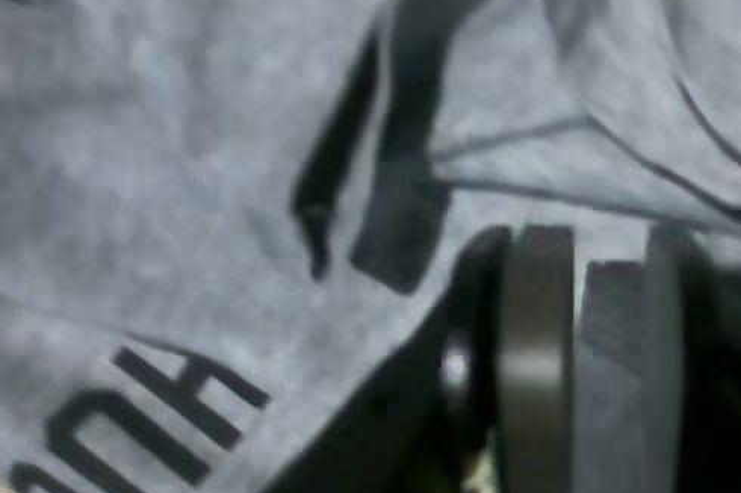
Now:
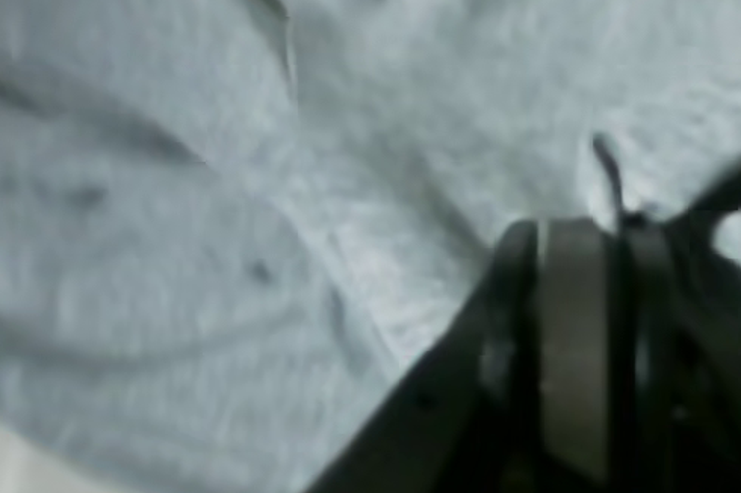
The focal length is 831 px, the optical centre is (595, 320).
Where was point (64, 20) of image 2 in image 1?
out of view
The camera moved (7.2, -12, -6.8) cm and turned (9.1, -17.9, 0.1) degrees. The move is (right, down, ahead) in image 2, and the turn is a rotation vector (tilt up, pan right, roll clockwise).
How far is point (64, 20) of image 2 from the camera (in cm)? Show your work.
Same point in image 1: out of view, so can't triangulate
Estimated depth ≈ 26.1 cm
